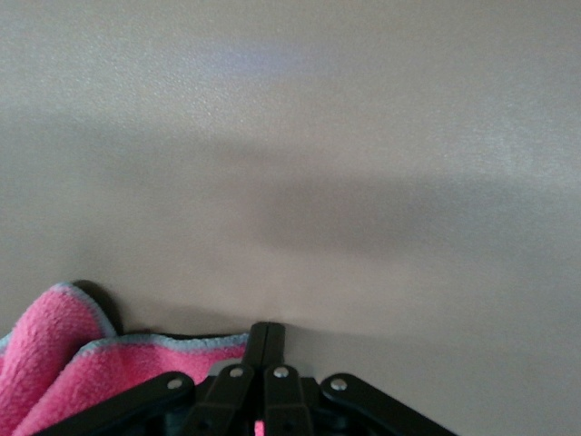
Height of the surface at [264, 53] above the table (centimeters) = 0.0
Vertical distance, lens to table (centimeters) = 14.6
